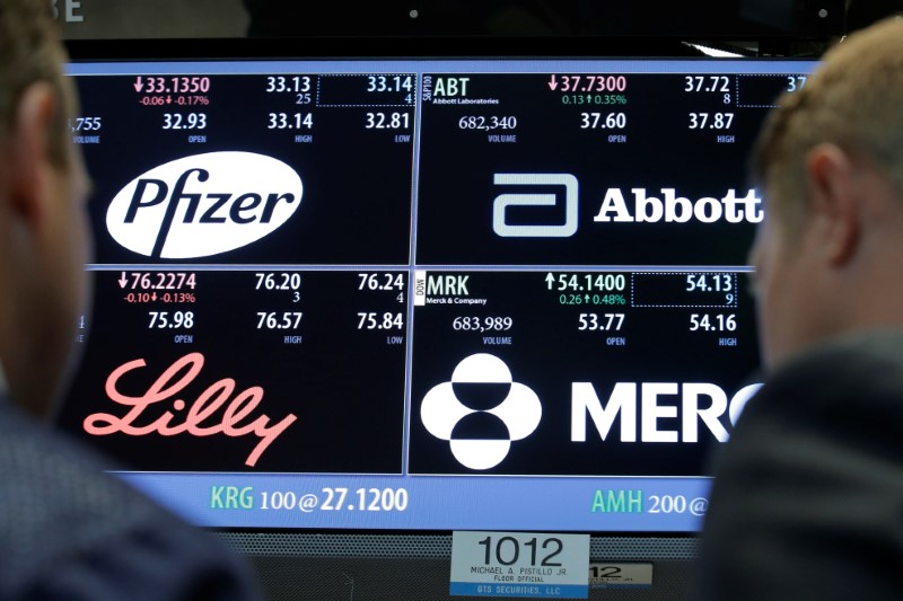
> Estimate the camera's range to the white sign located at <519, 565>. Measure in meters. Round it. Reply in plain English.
1.4 meters or so.
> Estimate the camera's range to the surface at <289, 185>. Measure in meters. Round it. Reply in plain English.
1.5 meters or so.
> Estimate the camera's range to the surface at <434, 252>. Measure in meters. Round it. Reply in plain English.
1.4 meters or so.
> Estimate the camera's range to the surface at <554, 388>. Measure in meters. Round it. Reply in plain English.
1.4 meters or so.
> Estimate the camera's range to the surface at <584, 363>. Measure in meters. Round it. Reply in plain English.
1.4 meters or so.
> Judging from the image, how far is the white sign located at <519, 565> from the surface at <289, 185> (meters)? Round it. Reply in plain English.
Somewhere around 0.3 meters.
